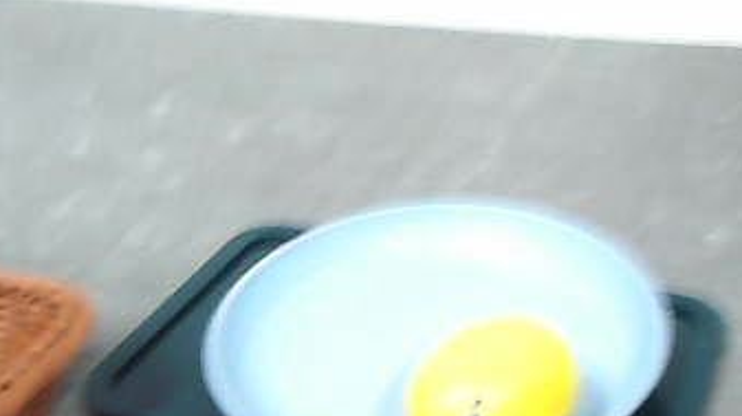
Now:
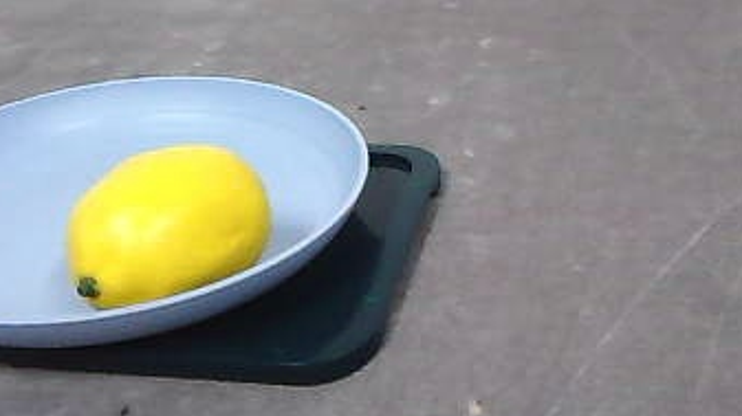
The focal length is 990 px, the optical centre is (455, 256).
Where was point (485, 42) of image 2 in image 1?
out of view
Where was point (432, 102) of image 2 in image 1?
[709, 239]
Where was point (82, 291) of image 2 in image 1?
out of view
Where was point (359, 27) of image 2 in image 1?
[634, 138]
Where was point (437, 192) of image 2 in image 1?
[717, 353]
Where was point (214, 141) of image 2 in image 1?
[509, 275]
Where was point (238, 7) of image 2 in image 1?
[516, 103]
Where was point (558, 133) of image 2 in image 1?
out of view
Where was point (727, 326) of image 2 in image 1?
out of view
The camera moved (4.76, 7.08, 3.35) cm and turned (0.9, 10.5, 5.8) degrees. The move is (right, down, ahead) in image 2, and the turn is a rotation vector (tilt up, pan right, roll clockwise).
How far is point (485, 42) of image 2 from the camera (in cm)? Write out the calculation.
Match in image 1: out of view, so can't triangulate
Depth ≈ 58.0 cm
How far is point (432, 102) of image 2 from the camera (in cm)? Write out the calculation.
Match in image 1: (709, 239)
Lens distortion: small
Corrected for the turn = (709, 239) rotated by (-0.9, -10.5, -5.8) degrees = (520, 239)
Parallax in y = 239 − 102 = 137 px
Pixels from centre = 239 − 256 = -17 px
Depth = (focal length × move down − pixels from centre × move ahead) / parallax = (990 × 7.08 − (-17) × 3.35) / 137 = (7009.2 − (-56.95)) / 137 = 7066.15 / 137 = 51.6 cm
